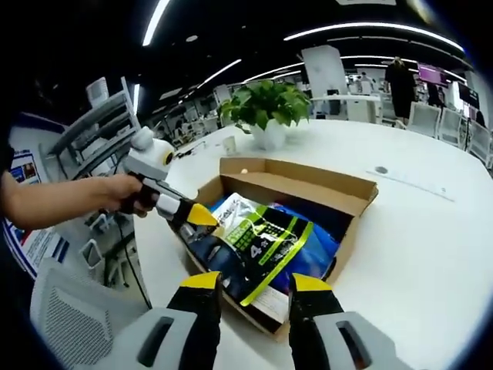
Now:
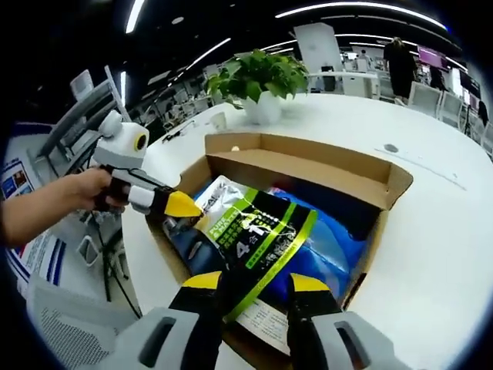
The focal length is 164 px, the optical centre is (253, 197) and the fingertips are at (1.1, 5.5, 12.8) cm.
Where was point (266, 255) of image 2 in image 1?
[275, 255]
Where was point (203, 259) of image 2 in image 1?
[222, 259]
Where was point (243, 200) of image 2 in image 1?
[254, 214]
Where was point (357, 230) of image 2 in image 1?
[337, 235]
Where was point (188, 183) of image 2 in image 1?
[204, 198]
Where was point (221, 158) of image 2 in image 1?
[232, 178]
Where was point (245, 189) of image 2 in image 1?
[256, 205]
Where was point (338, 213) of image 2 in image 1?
[325, 223]
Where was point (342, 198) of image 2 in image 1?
[327, 211]
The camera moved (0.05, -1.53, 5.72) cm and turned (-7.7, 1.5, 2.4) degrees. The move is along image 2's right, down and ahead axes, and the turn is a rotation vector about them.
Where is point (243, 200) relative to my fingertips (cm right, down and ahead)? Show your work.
Same point in image 1: (254, 214)
Lens distortion: small
With the camera's turn undone = (254, 214) rotated by (7.7, -1.5, -2.4) degrees = (250, 192)
Disparity in y = 192 - 200 = -8 px, too small to triangulate
Depth by eye: about 18.3 cm
Right of the camera = (x - centre x) * depth / focal length = (243 - 253) * 18.3 / 164 = -1.1 cm
Down from the camera = (y - centre y) * depth / focal length = (200 - 197) * 18.3 / 164 = 0.3 cm
Offset = (right, down, depth) - fingertips = (-1.1, 0.3, 18.3) - (1.1, 5.5, 12.8) = (-2.2, -5.2, 5.5) cm
Is that point where the fingertips would close? no
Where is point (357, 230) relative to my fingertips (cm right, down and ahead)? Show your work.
Same point in image 1: (337, 235)
Lens distortion: too large to triangulate
Depth by eye: about 13.5 cm
Right of the camera: about 10.1 cm
Down from the camera: about 3.2 cm
Offset = (right, down, depth) - fingertips = (10.1, 3.2, 13.5) - (1.1, 5.5, 12.8) = (9.0, -2.3, 0.7) cm
Is that point where the fingertips would close? no
